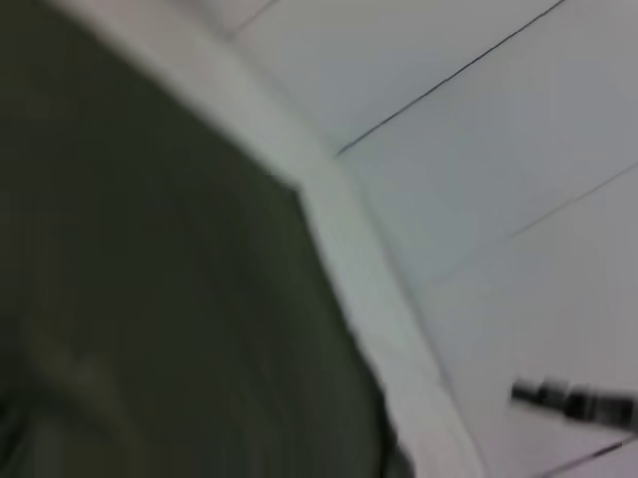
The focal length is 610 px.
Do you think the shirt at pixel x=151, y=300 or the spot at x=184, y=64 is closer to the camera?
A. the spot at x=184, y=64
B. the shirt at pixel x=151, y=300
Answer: B.
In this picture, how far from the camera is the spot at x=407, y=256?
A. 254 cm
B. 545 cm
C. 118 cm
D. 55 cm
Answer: C.
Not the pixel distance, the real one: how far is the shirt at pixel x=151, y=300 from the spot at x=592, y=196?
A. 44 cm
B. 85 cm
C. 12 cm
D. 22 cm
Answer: B.
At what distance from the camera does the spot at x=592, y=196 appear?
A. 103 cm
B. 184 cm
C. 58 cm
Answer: A.
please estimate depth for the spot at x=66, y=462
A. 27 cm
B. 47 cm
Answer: A.
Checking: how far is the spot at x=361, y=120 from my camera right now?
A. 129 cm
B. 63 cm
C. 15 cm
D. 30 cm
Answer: A.
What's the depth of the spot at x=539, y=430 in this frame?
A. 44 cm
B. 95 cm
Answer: B.
